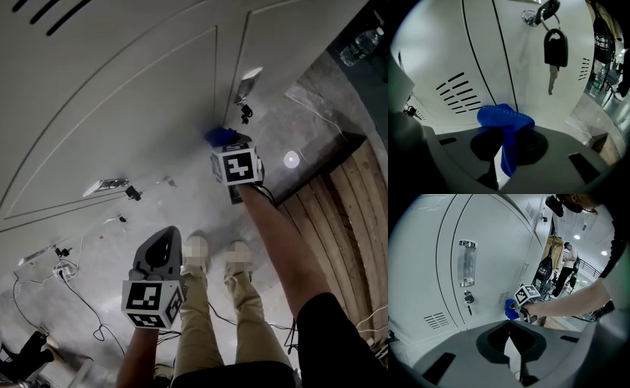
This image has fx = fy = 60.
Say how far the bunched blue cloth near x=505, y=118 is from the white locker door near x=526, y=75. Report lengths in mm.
The Euclidean distance from the bunched blue cloth near x=505, y=118 to the white locker door near x=526, y=75 measures 61 mm.
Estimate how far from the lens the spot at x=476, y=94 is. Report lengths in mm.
From the viewpoint of this photo, the spot at x=476, y=94 is 70 mm away.
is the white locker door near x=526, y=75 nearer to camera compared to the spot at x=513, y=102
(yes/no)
yes
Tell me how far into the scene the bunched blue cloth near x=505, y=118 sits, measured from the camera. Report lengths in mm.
From the look of it, the bunched blue cloth near x=505, y=118 is 74 mm from the camera.
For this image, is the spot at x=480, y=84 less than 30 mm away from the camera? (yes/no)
no
